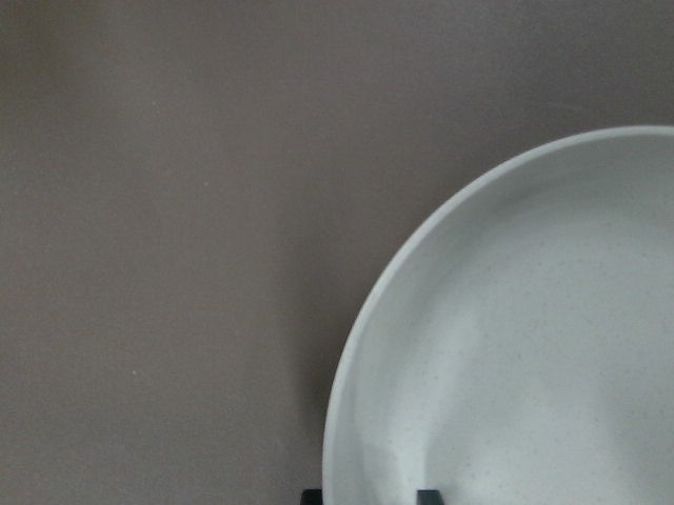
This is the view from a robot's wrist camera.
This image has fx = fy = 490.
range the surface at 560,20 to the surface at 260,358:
0.161 metres
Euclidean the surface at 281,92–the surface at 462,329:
0.102 metres
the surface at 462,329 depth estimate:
0.163 metres
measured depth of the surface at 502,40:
0.176 metres
